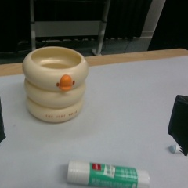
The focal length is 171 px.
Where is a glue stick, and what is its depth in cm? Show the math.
Pixel: (107, 175)
Opposite edges: (67, 172), (149, 179)
Apparent size = √((149 - 67)² + (179 - 172)²) = 82 px
Real size ≈ 9.7 cm
Distance = focal length × real size / apparent size = 171 × 9.7 / 82 = 20.2 cm
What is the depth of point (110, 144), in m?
0.260
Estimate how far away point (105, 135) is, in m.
0.275
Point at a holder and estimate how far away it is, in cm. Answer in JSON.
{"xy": [55, 85], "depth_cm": 23.3}
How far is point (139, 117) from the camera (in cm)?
31.3
